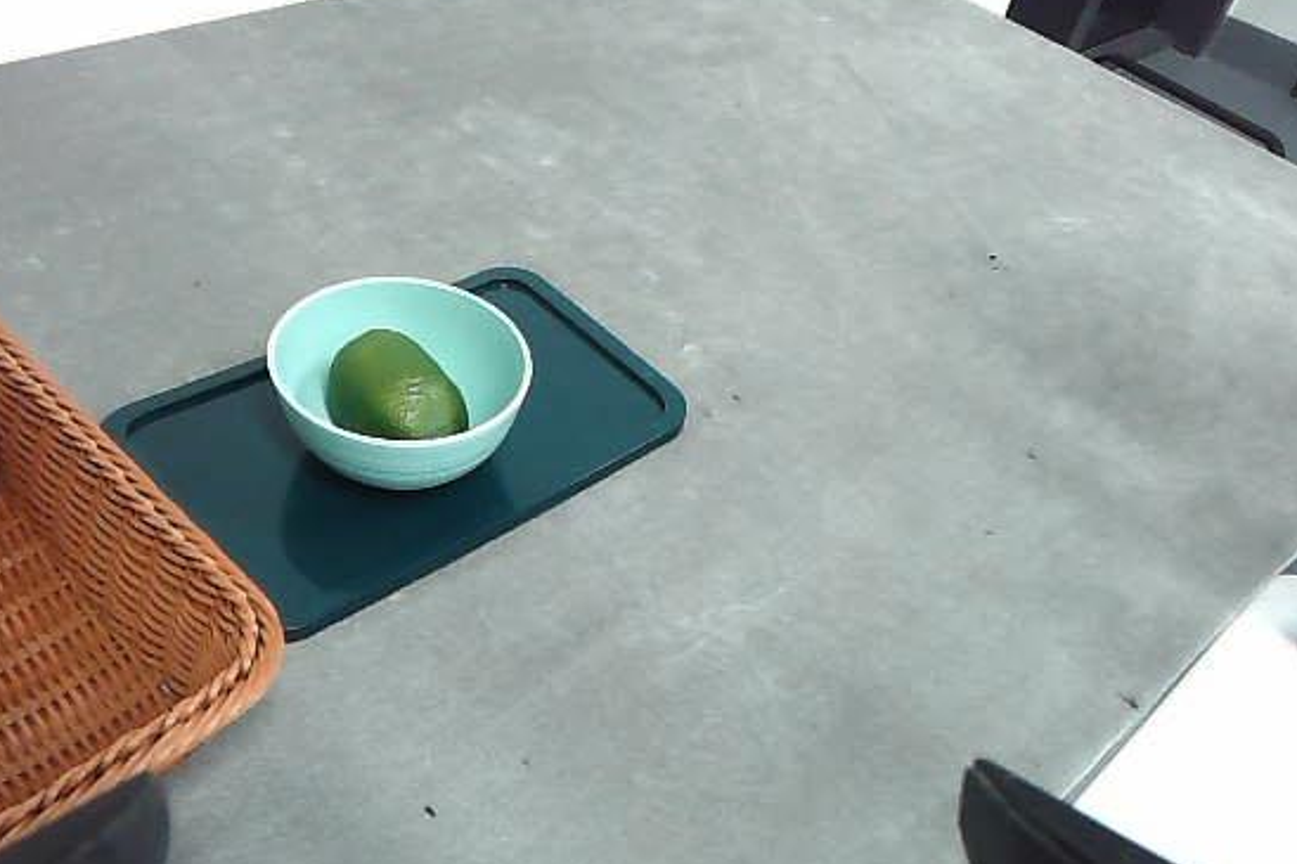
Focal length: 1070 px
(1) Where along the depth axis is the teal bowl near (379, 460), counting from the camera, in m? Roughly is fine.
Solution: Around 0.48 meters.
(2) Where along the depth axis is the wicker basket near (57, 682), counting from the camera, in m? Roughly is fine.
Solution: Around 0.42 meters.
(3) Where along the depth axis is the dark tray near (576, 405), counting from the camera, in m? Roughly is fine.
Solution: Around 0.58 meters.
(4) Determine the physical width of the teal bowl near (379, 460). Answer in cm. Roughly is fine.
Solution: 12 centimeters or so.
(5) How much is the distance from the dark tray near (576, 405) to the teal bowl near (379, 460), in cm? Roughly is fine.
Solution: Somewhere around 14 centimeters.
